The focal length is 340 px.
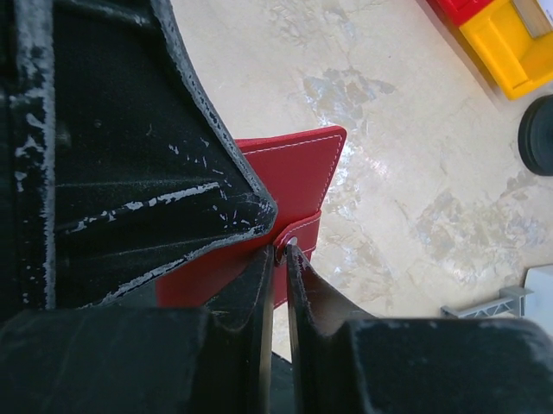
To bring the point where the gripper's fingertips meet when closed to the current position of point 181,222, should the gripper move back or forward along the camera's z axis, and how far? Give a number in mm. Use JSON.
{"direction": "back", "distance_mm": 53}

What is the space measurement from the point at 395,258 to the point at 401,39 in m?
0.267

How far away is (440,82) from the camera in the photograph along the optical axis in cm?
42.2

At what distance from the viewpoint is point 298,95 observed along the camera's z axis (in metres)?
0.371

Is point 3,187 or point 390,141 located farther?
point 390,141

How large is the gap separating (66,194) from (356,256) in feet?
1.237

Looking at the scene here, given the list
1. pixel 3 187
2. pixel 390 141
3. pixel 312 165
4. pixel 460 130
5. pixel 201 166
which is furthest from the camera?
pixel 460 130

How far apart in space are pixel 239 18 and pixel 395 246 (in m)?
0.317

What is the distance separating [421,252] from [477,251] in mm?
95

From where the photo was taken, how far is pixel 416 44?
40.6cm

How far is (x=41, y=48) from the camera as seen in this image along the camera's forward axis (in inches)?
1.80

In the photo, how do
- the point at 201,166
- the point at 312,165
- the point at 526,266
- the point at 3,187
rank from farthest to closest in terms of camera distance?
the point at 526,266 > the point at 312,165 > the point at 201,166 > the point at 3,187

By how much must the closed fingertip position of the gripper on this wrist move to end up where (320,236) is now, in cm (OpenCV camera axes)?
(4.5, 1.1, 25.0)

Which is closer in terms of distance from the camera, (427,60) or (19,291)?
(19,291)

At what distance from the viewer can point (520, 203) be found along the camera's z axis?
0.486 m

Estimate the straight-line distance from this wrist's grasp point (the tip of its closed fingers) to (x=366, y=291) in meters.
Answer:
0.309

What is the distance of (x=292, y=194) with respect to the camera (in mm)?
139

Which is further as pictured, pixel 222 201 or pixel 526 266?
pixel 526 266

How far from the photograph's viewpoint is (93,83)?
6.3cm

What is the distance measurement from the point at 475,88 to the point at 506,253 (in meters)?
0.239

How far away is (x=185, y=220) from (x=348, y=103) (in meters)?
0.335

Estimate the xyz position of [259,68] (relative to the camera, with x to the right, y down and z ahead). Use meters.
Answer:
(-0.025, -0.151, 0.356)

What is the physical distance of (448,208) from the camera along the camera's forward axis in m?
0.449

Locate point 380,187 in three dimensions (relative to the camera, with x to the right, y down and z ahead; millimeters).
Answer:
(119, -30, 415)

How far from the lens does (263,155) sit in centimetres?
11.5

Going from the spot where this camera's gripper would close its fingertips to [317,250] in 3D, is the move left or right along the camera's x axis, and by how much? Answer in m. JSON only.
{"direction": "right", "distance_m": 0.042}

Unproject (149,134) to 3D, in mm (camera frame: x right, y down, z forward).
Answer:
(-30, -18, 77)
